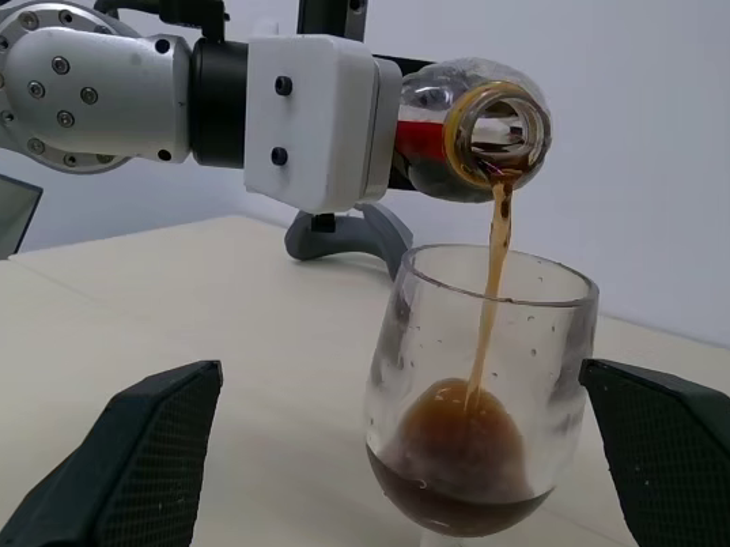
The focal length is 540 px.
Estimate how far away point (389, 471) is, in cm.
17.8
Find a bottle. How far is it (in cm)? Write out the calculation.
Location: (473, 121)
Opposite edges: (465, 200), (483, 60)
Apparent size = √((483 - 465)² + (200 - 60)²) = 141 px
Physical size ≈ 4.4 cm
Distance = focal length × physical size / apparent size = 540 × 4.4 / 141 = 16.9 cm
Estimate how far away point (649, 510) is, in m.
0.082
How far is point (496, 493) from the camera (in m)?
0.164
